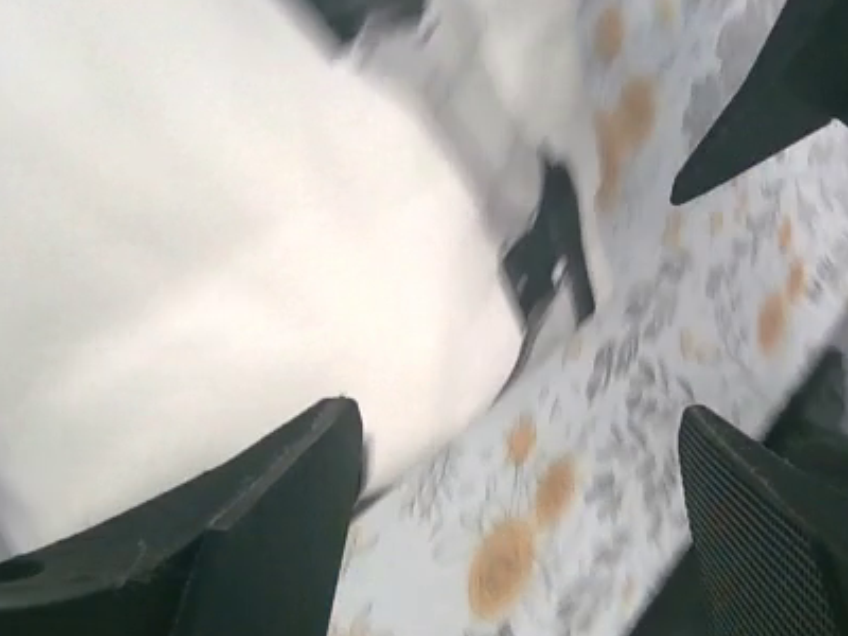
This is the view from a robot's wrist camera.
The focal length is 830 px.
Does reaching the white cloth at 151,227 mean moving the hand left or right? left
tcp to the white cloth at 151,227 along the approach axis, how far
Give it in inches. 2.4
